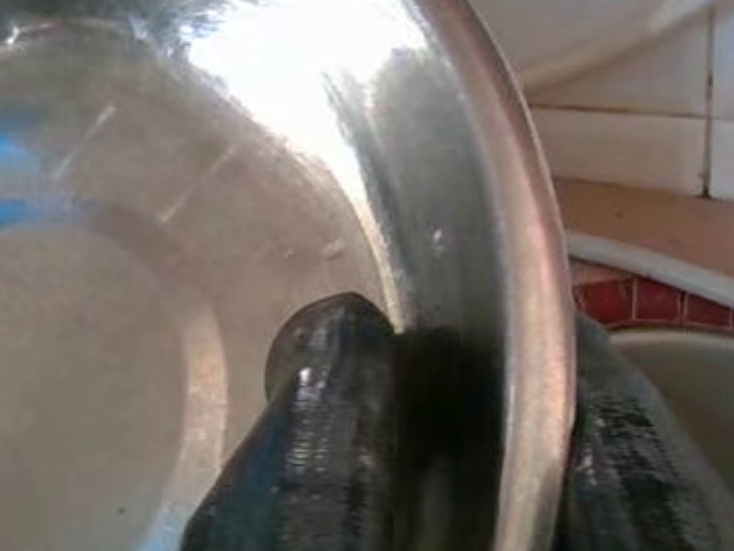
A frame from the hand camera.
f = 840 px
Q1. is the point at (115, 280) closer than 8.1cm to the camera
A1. no

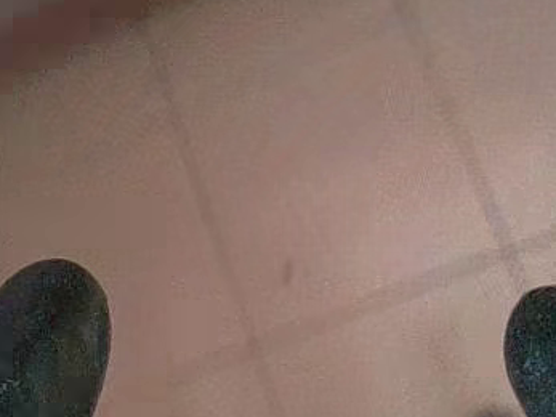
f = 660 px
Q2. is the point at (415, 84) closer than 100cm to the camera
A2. yes

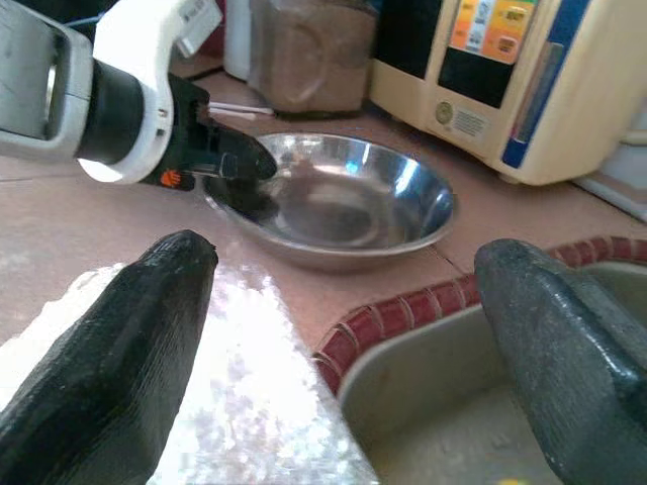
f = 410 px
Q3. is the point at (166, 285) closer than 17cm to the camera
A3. yes

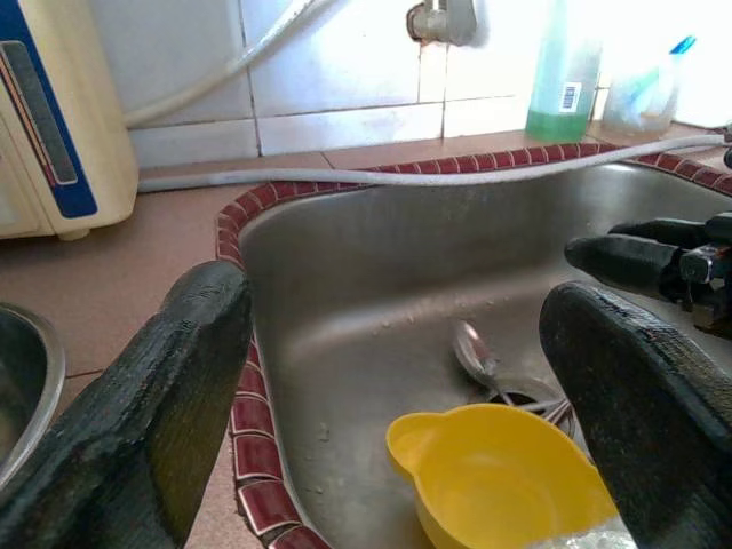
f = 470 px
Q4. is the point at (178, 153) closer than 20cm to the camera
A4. no

